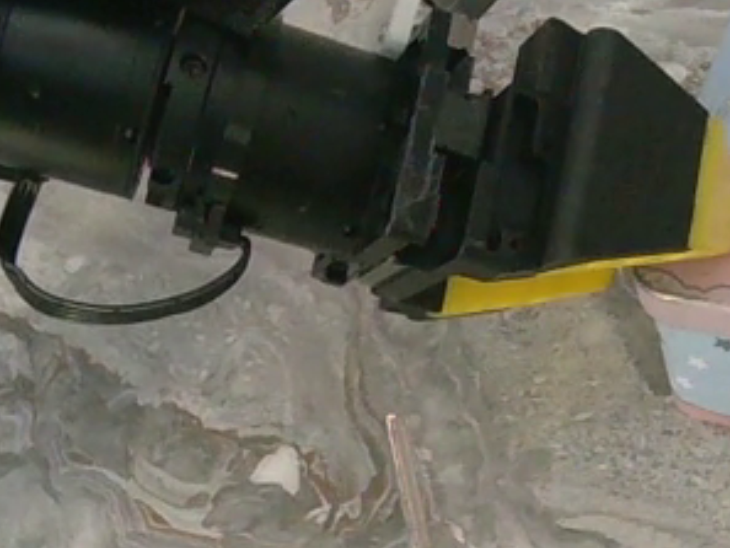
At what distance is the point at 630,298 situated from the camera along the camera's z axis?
34.8 centimetres

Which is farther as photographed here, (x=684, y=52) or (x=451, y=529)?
(x=684, y=52)

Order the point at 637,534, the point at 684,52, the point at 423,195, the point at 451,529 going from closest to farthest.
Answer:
the point at 423,195 < the point at 637,534 < the point at 451,529 < the point at 684,52

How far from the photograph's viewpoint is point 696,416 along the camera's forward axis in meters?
0.309

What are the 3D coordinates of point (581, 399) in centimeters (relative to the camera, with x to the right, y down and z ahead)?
(7.6, 4.4, 33.0)

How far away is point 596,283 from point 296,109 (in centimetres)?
12.4

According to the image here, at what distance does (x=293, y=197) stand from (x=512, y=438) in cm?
13.7

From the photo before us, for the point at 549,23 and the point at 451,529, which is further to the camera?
the point at 451,529

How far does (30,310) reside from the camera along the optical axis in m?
0.470

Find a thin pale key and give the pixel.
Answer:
[414,509]

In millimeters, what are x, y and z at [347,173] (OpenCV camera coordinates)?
(-4, -25, 239)

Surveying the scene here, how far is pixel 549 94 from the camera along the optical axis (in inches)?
8.91

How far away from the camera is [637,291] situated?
0.264m

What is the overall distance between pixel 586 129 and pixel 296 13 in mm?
352

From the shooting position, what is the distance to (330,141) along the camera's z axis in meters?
0.236

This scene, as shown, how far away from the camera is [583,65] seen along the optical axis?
0.748 feet

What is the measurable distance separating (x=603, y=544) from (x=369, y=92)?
0.160 meters

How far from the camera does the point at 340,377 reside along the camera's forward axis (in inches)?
14.81
